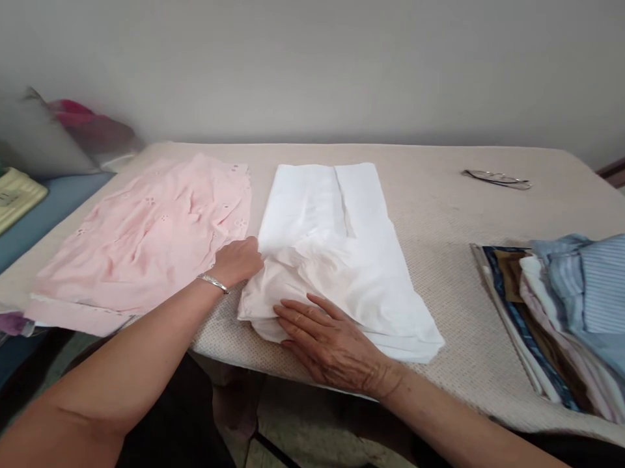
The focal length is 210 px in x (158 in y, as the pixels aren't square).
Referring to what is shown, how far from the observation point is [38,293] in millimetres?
247

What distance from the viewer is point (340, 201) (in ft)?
1.780

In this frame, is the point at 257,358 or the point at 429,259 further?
the point at 429,259

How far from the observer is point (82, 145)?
482 millimetres

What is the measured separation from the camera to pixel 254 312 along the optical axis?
30.9 cm

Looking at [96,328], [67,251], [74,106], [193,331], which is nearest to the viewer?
[193,331]

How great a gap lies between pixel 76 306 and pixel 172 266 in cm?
18.5

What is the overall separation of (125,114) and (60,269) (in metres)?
0.776

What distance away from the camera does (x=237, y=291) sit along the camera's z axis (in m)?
0.355

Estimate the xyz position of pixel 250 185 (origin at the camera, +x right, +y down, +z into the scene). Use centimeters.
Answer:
(-16.9, -18.1, 54.8)

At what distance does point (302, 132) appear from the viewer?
74.1 centimetres

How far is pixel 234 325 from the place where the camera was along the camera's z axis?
1.055ft

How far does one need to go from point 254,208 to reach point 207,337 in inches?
14.54

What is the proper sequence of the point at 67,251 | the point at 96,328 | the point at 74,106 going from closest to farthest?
the point at 96,328, the point at 67,251, the point at 74,106

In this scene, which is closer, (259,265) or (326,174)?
(259,265)

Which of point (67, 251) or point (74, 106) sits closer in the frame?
point (67, 251)

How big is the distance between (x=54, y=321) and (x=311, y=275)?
0.463 metres

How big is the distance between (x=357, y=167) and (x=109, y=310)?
0.726m

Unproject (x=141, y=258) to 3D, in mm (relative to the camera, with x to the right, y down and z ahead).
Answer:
(-339, 67, 335)

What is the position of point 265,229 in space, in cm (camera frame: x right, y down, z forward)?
(-10.4, -1.4, 45.6)

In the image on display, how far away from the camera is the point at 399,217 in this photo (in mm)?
551

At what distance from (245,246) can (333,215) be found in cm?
25.2

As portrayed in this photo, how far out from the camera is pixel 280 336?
31.1 cm
